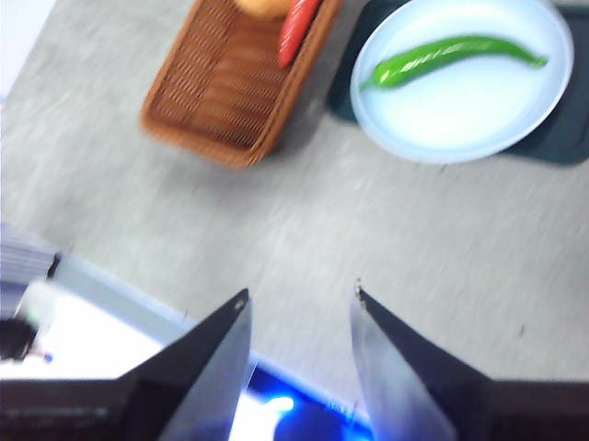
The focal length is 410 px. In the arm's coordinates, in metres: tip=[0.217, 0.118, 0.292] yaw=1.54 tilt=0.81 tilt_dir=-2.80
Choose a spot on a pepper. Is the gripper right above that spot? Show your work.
Pepper: pixel (447, 53)
Spot straight below the gripper: (408, 351)
Error right in the picture ~ 0.067 m
Error up in the picture ~ 0.278 m
Picture right, in the arm's axes = (cos(yaw), sin(yaw)) = (cos(1.54), sin(1.54)) = (0.031, 1.000)
Picture up, in the arm's axes = (-sin(yaw), cos(yaw)) = (-1.000, 0.031)
Move = error right * picture right + error up * picture up = 0.067 * (0.031, 1.000) + 0.278 * (-1.000, 0.031) = (-0.276, 0.076) m
New position = tip + move = (0.217, 0.118) + (-0.276, 0.076) = (-0.059, 0.194) m
Length of the move = sqrt((-0.276)**2 + 0.076**2) = 0.286 m
Lined up (within 0.02 m)? 0.286 >= 0.02, so no
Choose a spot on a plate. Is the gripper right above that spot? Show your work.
Plate: pixel (460, 115)
Spot straight below the gripper: (408, 351)
Error right in the picture ~ 0.072 m
Error up in the picture ~ 0.223 m
Picture right, in the arm's axes = (cos(yaw), sin(yaw)) = (cos(1.54), sin(1.54)) = (0.031, 1.000)
Picture up, in the arm's axes = (-sin(yaw), cos(yaw)) = (-1.000, 0.031)
Move = error right * picture right + error up * picture up = 0.072 * (0.031, 1.000) + 0.223 * (-1.000, 0.031) = (-0.221, 0.079) m
New position = tip + move = (0.217, 0.118) + (-0.221, 0.079) = (-0.004, 0.197) m
Length of the move = sqrt((-0.221)**2 + 0.079**2) = 0.235 m
Lined up (within 0.02 m)? 0.235 >= 0.02, so no
